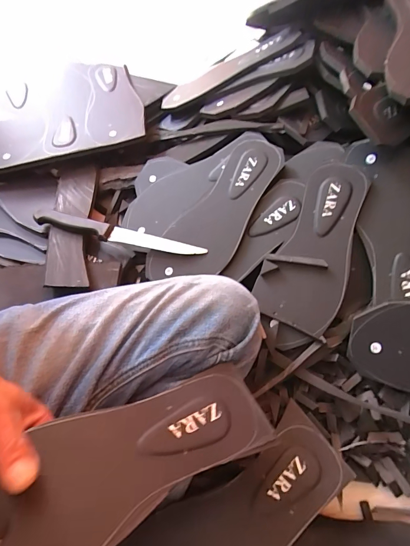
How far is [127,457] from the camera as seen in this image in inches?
10.30

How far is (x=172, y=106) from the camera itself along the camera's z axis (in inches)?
22.95

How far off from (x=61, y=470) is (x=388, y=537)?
0.988 ft

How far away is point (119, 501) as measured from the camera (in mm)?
242

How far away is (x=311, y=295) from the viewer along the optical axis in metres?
0.405

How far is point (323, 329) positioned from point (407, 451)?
163 mm

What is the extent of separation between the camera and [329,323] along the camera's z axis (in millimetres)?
395

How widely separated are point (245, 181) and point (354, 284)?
19.8 cm

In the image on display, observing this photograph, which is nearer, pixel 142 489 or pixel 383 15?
pixel 142 489

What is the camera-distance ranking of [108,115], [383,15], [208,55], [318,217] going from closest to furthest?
[318,217]
[383,15]
[108,115]
[208,55]

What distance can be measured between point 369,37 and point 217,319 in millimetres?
443

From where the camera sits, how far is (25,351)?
324mm

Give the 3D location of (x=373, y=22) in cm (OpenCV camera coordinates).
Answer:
(24.3, -36.2, 48.0)

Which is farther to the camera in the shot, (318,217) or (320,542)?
(318,217)

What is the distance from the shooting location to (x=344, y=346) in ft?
1.337

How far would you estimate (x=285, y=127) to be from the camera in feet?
1.539

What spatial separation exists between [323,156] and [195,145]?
20.6cm

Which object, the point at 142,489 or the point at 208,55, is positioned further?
the point at 208,55

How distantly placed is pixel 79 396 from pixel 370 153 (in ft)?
1.445

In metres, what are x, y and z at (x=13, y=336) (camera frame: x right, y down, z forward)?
(-0.190, 0.063, 0.329)

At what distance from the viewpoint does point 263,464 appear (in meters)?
0.336

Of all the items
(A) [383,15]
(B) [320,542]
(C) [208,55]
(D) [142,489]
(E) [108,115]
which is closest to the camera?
(D) [142,489]

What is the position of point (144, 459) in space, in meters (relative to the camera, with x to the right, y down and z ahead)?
(-0.048, 0.147, 0.262)
